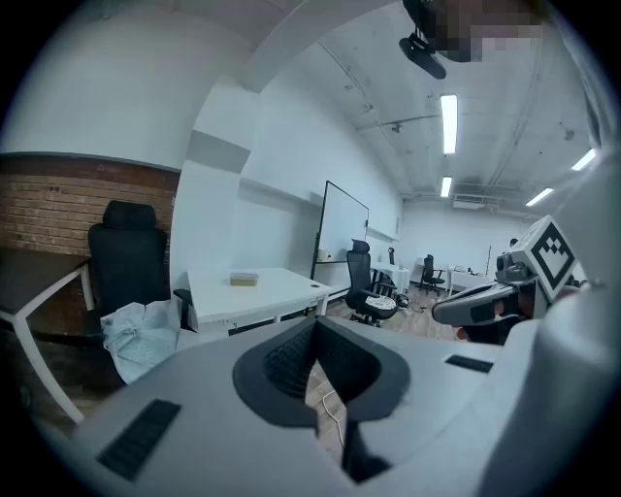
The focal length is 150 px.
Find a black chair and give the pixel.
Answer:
(129, 255)

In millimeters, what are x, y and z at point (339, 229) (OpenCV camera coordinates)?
(321, -201, 1705)

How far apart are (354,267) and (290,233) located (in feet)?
2.69

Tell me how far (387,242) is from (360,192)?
2186 mm

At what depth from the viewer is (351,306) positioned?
1526 mm

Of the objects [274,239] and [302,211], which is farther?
[302,211]

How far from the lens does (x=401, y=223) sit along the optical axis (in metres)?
4.73

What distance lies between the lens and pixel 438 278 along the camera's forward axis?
3.50 meters

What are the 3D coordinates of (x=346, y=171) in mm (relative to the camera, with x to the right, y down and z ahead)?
(509, -1101, 1971)

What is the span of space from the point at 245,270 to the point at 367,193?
2.41 metres

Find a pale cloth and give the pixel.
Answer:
[146, 334]

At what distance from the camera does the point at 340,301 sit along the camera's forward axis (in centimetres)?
242.9

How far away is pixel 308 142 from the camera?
139.5 cm

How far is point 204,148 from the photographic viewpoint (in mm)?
677

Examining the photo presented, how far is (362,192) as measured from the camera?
7.805 feet

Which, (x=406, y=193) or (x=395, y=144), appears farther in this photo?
(x=406, y=193)

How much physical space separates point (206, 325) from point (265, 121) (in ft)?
4.94

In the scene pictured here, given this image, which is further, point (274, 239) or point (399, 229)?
point (399, 229)

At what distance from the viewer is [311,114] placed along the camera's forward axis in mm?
1366
